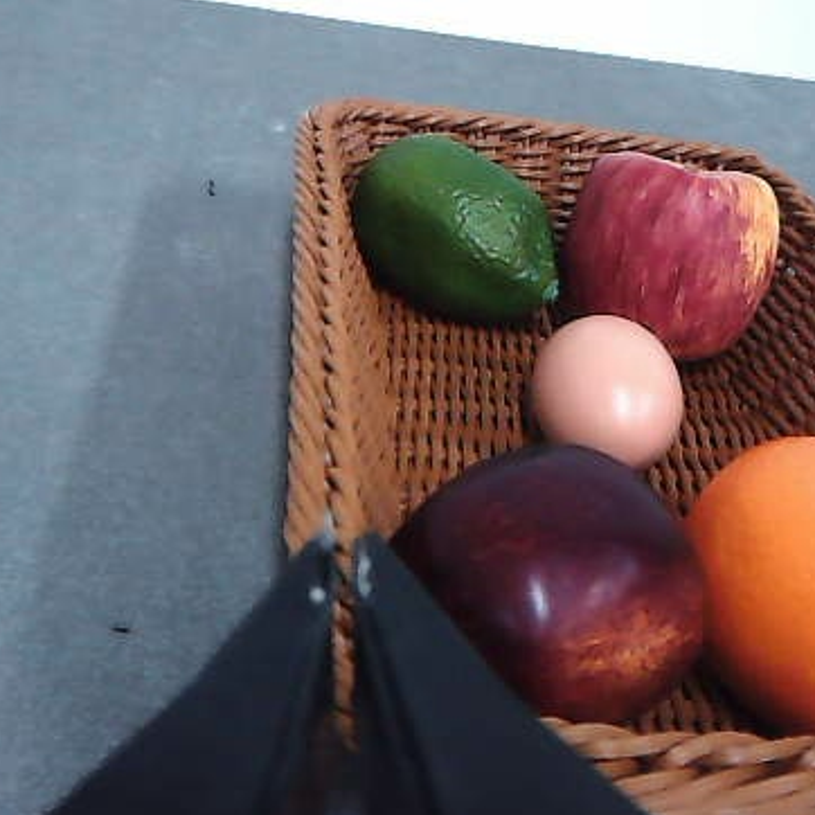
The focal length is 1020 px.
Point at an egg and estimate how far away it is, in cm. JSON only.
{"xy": [606, 386], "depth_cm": 29.3}
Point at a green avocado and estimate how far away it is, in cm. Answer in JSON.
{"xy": [458, 224], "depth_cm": 35.0}
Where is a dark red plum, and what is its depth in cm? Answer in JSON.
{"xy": [566, 575], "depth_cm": 20.0}
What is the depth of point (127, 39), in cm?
61.1
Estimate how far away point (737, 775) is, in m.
0.176
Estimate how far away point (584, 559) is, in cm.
20.3
